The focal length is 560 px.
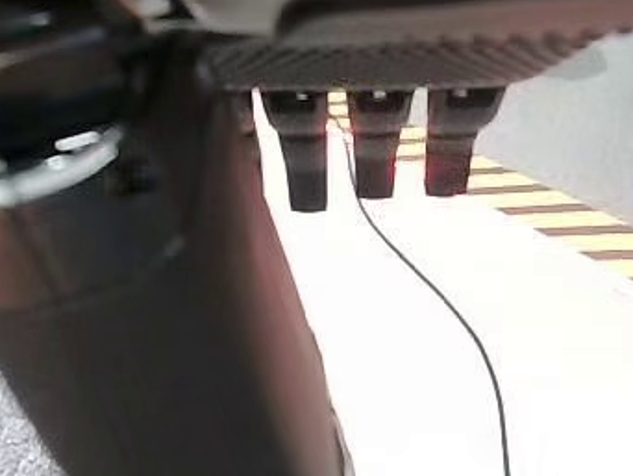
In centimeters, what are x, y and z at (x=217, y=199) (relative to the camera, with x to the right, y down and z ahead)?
(-1.1, -0.4, 6.1)

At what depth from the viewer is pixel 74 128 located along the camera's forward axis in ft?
0.18

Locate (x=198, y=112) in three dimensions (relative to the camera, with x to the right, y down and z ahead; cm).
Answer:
(-1.2, -1.3, 5.8)

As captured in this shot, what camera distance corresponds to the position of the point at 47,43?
50 mm

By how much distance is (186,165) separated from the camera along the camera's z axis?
2.26 inches

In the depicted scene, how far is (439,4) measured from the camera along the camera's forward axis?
5.1 centimetres

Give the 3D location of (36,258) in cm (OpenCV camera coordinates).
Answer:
(-2.6, 0.2, 5.2)

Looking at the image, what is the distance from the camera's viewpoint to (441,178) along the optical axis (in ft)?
0.51

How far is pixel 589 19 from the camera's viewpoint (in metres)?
0.05

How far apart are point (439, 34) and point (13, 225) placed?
43mm

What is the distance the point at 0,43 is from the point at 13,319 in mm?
25

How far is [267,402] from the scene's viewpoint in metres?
0.07

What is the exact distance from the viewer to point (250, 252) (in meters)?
0.07

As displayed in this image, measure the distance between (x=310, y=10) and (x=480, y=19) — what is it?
1.6 cm

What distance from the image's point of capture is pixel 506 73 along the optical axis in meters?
0.07

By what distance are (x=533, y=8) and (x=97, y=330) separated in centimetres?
5.2

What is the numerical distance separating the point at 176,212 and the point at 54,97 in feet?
0.05
